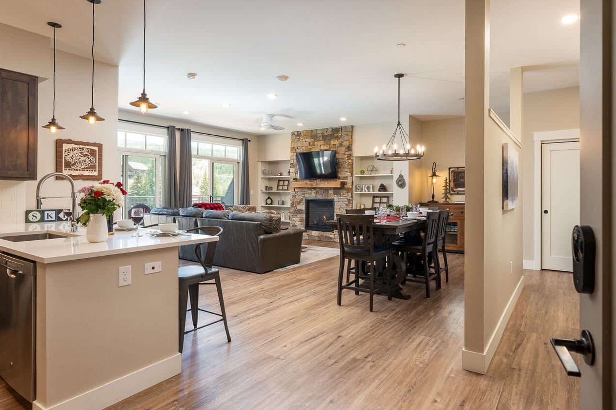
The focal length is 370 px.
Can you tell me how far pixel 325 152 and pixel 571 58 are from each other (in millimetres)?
5842

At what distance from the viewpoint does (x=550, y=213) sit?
555 cm

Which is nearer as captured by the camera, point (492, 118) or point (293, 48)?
point (492, 118)

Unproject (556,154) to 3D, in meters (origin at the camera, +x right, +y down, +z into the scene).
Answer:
(3.81, -0.78, 5.50)

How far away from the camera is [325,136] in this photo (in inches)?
377

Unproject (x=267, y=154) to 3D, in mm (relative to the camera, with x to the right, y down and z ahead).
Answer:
(-1153, -1464, 10807)

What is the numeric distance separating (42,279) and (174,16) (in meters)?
2.66

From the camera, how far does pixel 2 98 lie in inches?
148

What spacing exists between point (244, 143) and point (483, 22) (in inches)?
332

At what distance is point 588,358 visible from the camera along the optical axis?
0.72 metres

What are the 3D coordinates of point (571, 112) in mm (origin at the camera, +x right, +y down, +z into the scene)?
(3904, -1371, 5291)

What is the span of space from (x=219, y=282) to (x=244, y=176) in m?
7.63

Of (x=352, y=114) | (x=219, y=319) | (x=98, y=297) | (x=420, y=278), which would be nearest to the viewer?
(x=98, y=297)

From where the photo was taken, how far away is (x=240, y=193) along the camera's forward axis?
410 inches

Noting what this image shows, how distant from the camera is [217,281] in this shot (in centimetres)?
299

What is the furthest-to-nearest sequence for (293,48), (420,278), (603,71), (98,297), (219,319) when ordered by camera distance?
(420,278) > (293,48) > (219,319) > (98,297) > (603,71)

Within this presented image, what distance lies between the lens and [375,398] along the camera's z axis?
226cm

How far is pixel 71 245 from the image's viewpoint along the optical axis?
2354 millimetres

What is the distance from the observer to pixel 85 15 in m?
3.58

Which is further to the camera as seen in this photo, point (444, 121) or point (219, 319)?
point (444, 121)

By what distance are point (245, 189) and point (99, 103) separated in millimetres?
5766

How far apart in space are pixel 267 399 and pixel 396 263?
266 cm

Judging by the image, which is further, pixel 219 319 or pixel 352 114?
pixel 352 114
